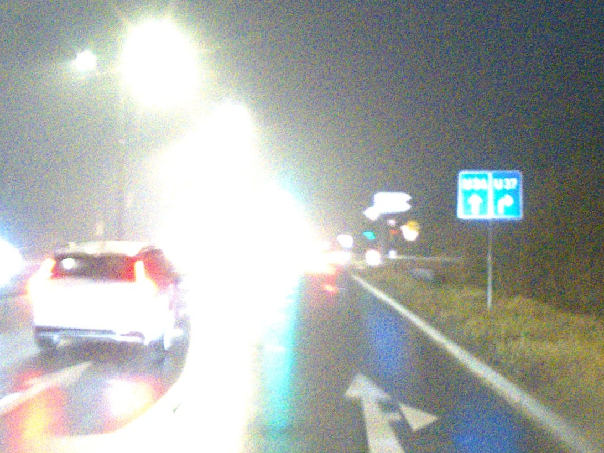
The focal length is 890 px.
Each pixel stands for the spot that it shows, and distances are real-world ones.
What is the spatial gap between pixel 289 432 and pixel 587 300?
12.2 m

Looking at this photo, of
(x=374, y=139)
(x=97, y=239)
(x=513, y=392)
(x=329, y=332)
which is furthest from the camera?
(x=374, y=139)

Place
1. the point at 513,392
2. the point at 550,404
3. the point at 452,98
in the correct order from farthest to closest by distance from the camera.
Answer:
the point at 452,98, the point at 513,392, the point at 550,404

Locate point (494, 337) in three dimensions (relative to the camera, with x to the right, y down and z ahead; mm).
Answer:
(2904, 1610, 13817)

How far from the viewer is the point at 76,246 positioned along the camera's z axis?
1168cm

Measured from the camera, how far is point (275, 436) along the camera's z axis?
293 inches

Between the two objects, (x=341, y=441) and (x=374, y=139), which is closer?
(x=341, y=441)

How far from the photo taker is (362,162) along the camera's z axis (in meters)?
69.2

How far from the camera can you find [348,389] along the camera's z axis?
9.83 m

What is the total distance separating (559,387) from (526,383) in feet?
2.94

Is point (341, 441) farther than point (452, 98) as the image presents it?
No

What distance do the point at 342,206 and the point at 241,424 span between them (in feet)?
204

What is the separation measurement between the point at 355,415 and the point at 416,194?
201 feet

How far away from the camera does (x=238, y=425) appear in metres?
7.55

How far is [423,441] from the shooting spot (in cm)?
740

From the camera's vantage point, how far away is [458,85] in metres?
18.4

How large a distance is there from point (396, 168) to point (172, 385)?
60.5 m

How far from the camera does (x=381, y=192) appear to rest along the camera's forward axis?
69.3 meters

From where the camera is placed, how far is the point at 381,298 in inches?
2730

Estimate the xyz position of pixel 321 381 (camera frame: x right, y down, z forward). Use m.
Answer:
(0.22, 1.73, 10.45)

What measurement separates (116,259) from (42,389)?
7.95 feet

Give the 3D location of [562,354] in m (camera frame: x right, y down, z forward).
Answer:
(3.16, 1.49, 11.12)

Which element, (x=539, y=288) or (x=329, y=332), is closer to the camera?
(x=329, y=332)
